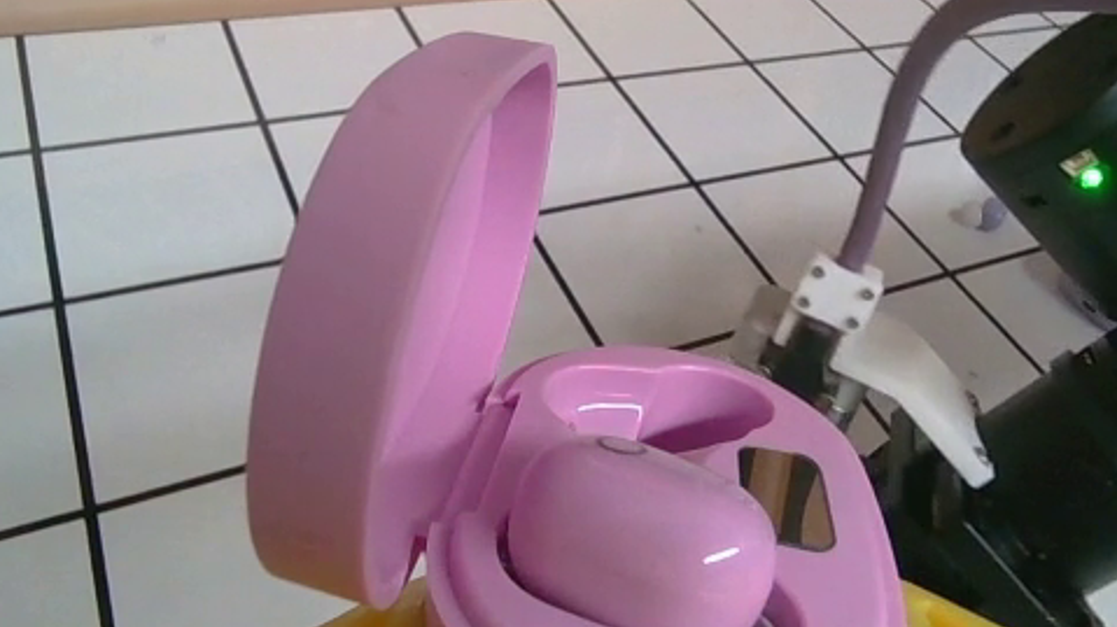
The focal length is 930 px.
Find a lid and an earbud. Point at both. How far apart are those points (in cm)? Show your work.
Lid: pixel (406, 259), depth ≈ 7.6 cm
Earbud: pixel (628, 534), depth ≈ 7.2 cm
Gap in the image plane ≈ 2.8 cm
Depth gap = 7.6 - 7.2 = 0.4 cm
Straight-line distance = √(gap in the image plane² + depth gap²) = √(2.8² + 0.4²) = 2.8 cm
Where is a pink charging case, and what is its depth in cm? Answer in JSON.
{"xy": [339, 481], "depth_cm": 7.7}
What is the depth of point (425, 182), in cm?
7.8
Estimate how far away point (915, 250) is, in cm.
48.9
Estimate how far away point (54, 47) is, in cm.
47.1
